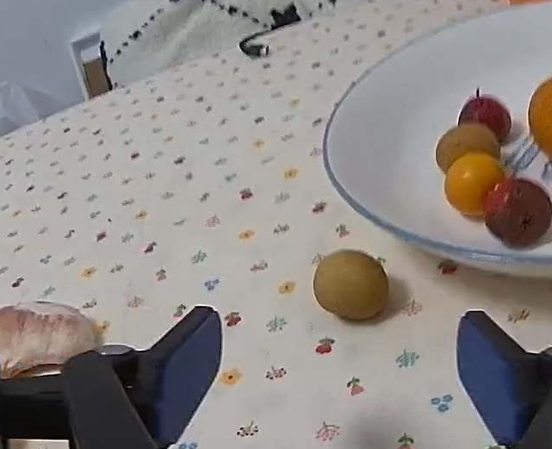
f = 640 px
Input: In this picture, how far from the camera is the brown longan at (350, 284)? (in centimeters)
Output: 22.4 cm
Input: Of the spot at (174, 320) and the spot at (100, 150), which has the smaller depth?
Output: the spot at (174, 320)
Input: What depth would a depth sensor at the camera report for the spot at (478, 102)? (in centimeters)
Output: 27.3 cm
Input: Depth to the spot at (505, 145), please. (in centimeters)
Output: 27.6 cm
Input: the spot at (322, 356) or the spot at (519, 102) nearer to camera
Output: the spot at (322, 356)
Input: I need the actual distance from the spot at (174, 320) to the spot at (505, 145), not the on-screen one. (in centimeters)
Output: 16.5 cm
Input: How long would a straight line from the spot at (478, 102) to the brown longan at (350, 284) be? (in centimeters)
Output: 11.0 cm
